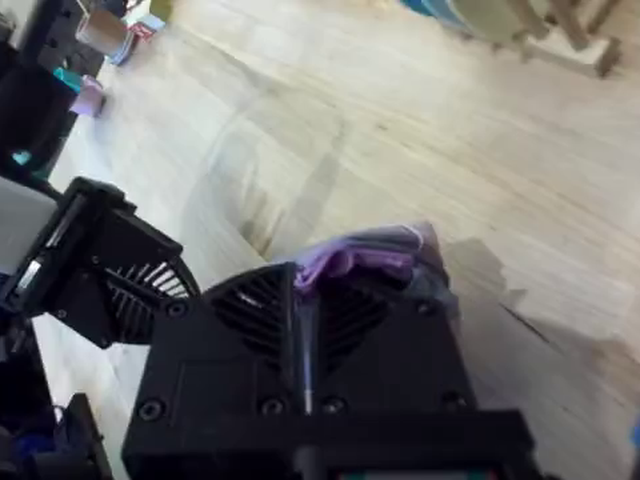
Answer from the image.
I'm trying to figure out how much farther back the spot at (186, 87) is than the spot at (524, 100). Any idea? 11.7 inches
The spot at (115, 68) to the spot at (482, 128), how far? 26.3 inches
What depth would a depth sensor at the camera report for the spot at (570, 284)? 10.3 inches
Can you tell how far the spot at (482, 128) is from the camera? 12.4 inches
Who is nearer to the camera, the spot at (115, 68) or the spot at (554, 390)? the spot at (554, 390)
